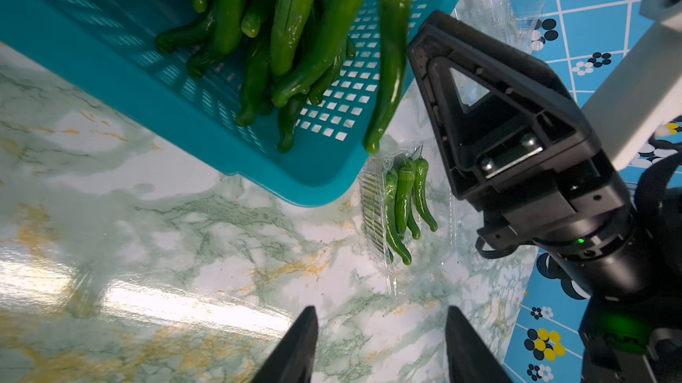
The teal basket at 104,60 is where the pepper at 391,77 has to end up. Which way does it move, left or right? Format: JSON Answer: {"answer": "left"}
Would the fingertips end up beyond the pepper at 391,77 if the gripper moved forward exactly 2 inches? Format: JSON Answer: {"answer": false}
Does the teal basket at 104,60 have to move farther from or closer to the camera to get to the pepper at 391,77? Format: JSON Answer: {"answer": "farther"}
